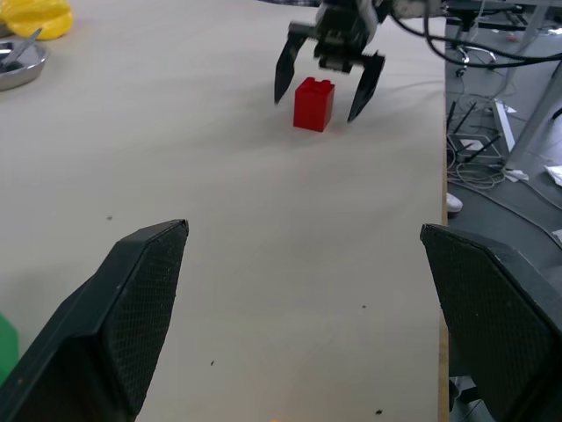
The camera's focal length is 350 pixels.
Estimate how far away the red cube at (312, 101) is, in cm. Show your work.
Actual size ≈ 4.8 cm
Edge pixels: (310, 129), (315, 80)
Apparent size = √((315 - 310)² + (129 - 80)²) = 49 px
Depth = focal length × actual size / apparent size = 350 × 4.8 / 49 = 34.3 cm
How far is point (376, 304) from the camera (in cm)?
18.6
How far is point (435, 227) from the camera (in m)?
0.100
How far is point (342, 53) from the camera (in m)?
0.351
